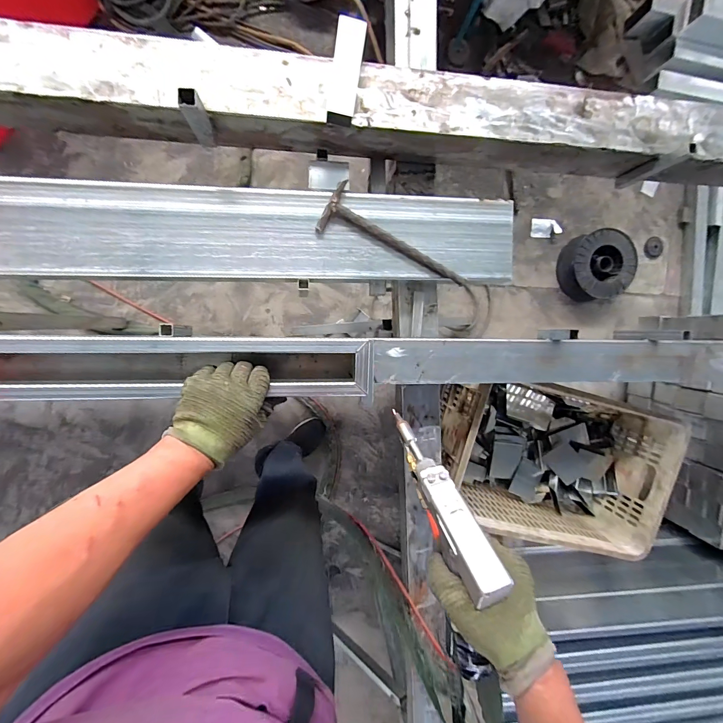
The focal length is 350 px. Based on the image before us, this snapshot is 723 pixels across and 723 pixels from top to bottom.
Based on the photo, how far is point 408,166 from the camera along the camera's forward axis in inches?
25.88

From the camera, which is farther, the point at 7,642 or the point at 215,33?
the point at 215,33

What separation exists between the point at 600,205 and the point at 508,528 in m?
1.303

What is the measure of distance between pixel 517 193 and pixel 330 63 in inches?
40.59

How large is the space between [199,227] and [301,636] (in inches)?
25.25

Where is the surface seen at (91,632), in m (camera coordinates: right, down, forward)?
(-0.314, 0.315, 0.405)

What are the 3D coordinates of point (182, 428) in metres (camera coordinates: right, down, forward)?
(-0.217, 0.081, 0.423)

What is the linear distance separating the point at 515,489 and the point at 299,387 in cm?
74.2

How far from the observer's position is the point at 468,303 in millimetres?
1356

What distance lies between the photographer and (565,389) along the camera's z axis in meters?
0.759

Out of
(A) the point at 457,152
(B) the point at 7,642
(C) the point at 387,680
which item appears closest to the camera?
(B) the point at 7,642

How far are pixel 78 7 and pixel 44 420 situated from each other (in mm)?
1301

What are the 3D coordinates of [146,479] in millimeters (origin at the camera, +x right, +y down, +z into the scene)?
(-217, 119, 351)

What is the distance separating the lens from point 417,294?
673 mm

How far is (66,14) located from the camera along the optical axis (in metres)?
1.007

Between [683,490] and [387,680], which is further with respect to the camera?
[683,490]

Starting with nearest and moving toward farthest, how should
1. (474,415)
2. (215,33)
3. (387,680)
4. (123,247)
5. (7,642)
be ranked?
(7,642)
(123,247)
(474,415)
(387,680)
(215,33)

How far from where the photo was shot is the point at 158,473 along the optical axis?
0.363 m

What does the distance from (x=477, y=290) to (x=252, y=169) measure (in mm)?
925

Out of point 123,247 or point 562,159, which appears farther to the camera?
point 562,159

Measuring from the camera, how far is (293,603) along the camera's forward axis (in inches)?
20.85

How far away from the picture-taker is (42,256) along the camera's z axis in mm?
547

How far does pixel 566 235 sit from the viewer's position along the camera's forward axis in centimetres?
137.2
